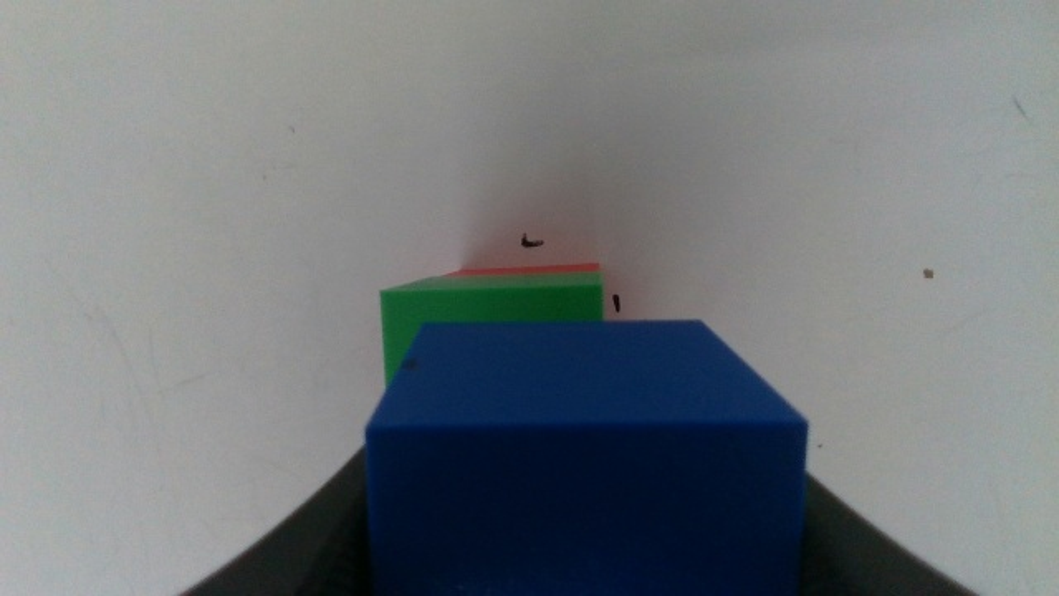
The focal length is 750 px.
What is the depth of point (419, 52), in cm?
26.2
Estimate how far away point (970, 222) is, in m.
0.247
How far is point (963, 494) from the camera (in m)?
0.251
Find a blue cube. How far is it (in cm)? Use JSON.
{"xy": [586, 446], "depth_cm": 8.4}
